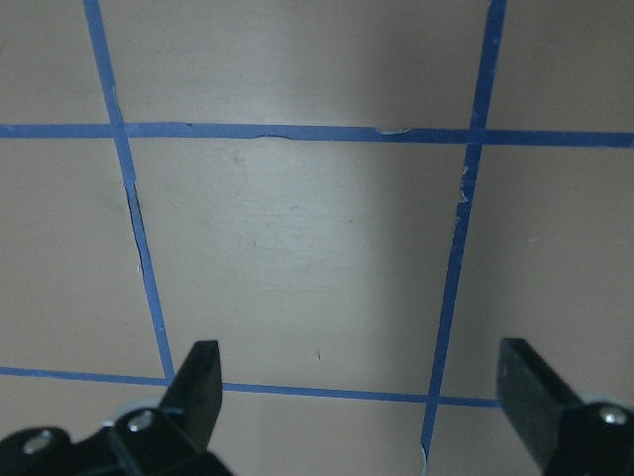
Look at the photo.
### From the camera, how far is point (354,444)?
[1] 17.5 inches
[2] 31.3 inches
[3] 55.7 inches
1

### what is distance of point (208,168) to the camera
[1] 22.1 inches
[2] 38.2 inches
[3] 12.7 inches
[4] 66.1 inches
3

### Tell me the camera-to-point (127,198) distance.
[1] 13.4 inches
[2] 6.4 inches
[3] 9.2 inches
1

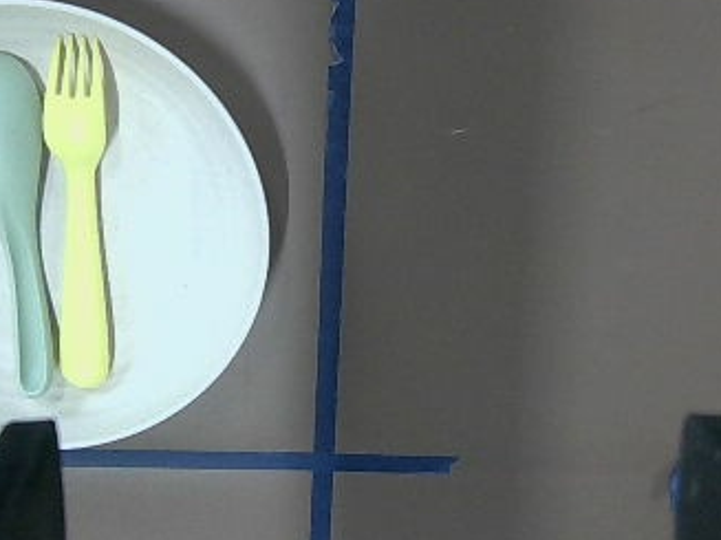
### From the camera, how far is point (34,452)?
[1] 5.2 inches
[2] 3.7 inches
1

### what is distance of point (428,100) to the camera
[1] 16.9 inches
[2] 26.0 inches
1

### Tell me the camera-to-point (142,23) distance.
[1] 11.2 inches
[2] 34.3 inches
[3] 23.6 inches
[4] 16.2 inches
4

